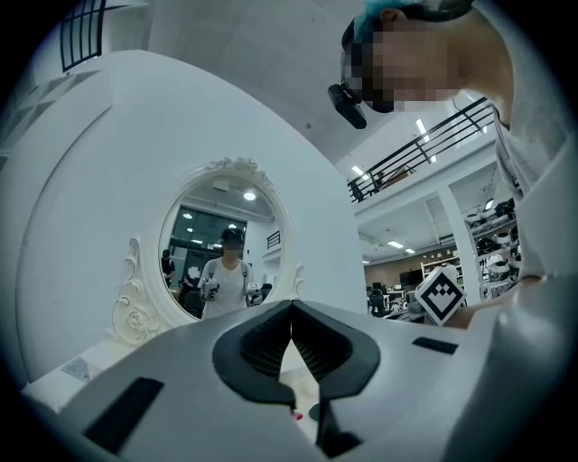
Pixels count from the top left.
Measured from the camera, the spot at (233, 211) is 53cm away.
Measured from the camera, the spot at (363, 213) is 304cm away.
Measured from the camera, the spot at (305, 144) is 100cm away.
Measured from the camera, the spot at (369, 271) is 623cm away.
Measured from the camera, the spot at (312, 295) is 56cm away.
Measured from the camera, the spot at (368, 202) is 291cm away.
The distance from the spot at (369, 271) to the spot at (233, 211) is 744cm.
